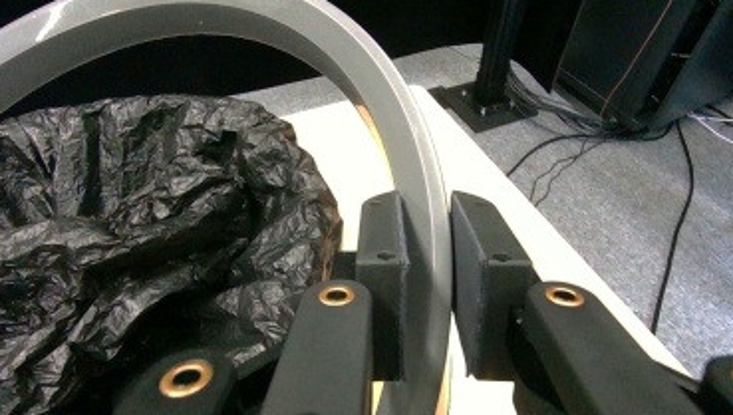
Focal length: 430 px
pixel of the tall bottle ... no tall bottle visible
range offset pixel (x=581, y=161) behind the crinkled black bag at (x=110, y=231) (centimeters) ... 136
